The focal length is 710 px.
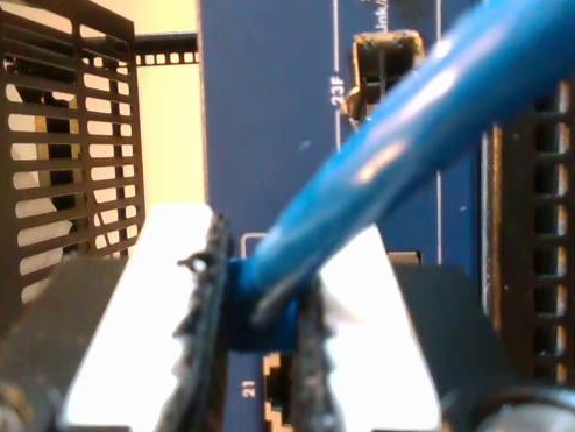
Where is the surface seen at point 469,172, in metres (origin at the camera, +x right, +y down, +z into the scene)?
(0.031, -0.007, 0.123)

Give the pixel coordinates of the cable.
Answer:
(448, 97)

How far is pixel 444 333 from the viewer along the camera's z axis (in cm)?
7.9

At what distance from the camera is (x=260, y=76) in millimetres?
121

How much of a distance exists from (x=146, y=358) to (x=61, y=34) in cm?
41.4

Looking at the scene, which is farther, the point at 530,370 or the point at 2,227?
the point at 2,227

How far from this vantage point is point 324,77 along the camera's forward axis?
121 millimetres

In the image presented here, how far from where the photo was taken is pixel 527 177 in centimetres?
10.9

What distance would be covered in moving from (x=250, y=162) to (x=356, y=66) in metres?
0.024

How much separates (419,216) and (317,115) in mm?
25

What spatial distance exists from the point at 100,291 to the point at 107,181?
0.458 meters

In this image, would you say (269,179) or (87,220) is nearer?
(269,179)

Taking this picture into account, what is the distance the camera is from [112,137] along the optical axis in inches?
21.40

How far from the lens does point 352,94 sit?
0.121 meters

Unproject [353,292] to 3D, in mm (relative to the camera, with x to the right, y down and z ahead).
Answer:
(8, 9, 87)

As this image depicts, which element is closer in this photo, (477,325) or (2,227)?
(477,325)

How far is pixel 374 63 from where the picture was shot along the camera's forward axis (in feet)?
0.394

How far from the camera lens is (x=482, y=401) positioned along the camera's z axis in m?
0.062
